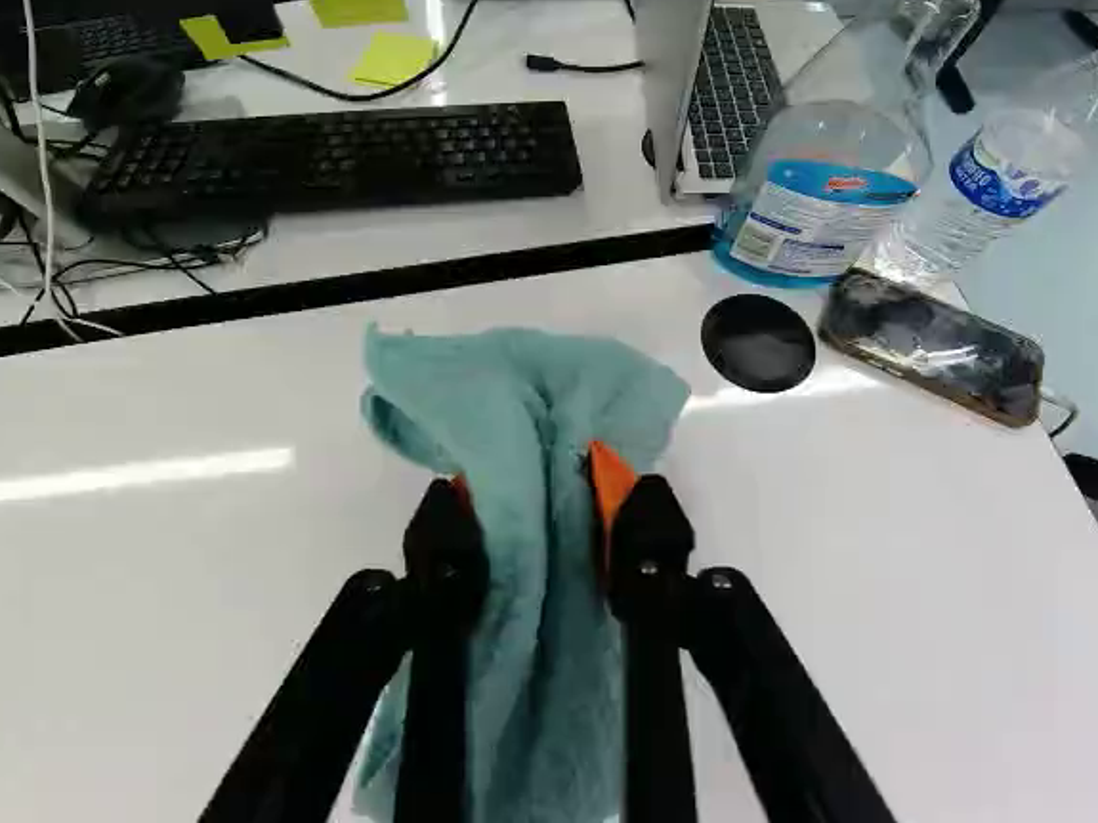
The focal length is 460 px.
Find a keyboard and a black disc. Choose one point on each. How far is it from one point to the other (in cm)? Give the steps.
Keyboard: at (352, 153), depth ≈ 41.5 cm
Black disc: at (760, 340), depth ≈ 36.9 cm
Difference across the image ≈ 39.2 cm
Depth difference = 41.5 - 36.9 = 4.6 cm
Distance = √(difference across the image² + depth difference²) = √(39.2² + 4.6²) = 39.5 cm
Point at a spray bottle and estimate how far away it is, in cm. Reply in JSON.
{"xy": [831, 153], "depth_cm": 28.2}
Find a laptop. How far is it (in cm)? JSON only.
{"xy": [726, 79], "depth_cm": 47.1}
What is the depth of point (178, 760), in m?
0.257
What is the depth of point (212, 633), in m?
0.286
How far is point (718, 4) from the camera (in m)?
0.528
